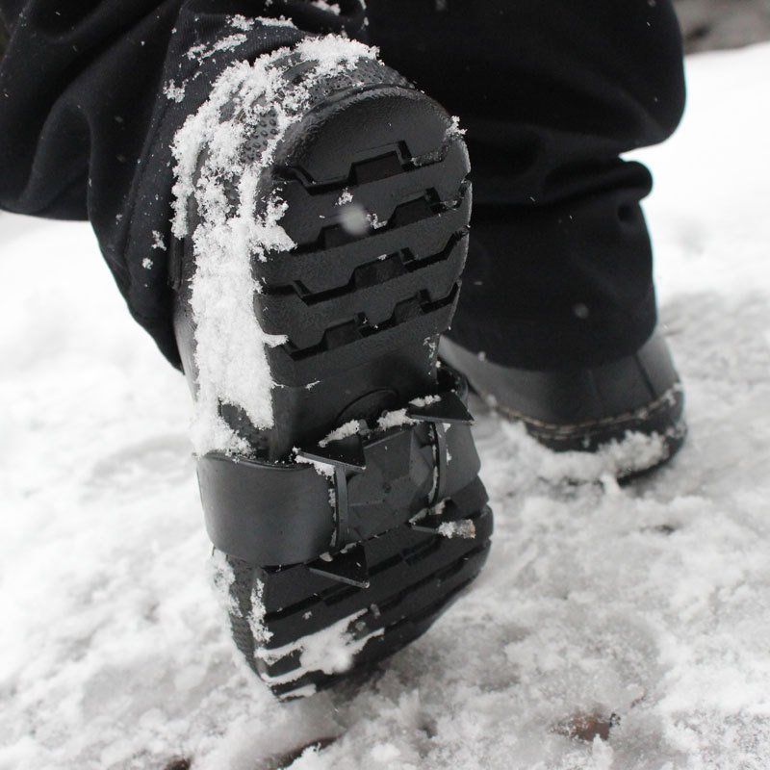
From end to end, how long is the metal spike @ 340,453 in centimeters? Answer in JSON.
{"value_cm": 2.9}
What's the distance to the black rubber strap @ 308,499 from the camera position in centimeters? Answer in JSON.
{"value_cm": 53.3}
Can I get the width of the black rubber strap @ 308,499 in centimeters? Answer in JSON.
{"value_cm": 4.3}
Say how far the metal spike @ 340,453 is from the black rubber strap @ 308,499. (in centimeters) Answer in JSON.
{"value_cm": 2.4}
